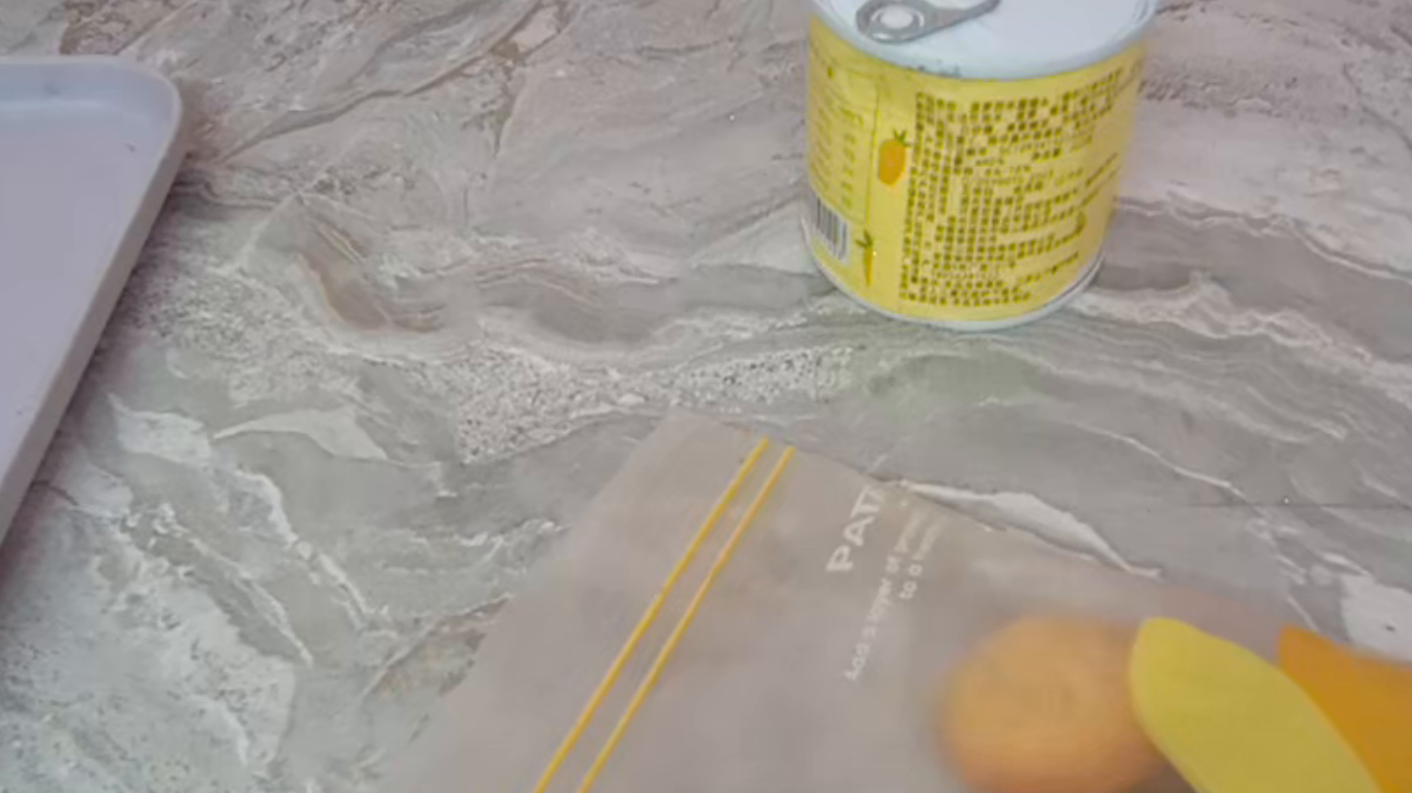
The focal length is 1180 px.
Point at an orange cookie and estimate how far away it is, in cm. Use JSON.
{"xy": [1039, 725], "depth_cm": 19.0}
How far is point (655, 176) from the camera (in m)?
0.311
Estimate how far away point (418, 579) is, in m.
0.231
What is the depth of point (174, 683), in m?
0.218
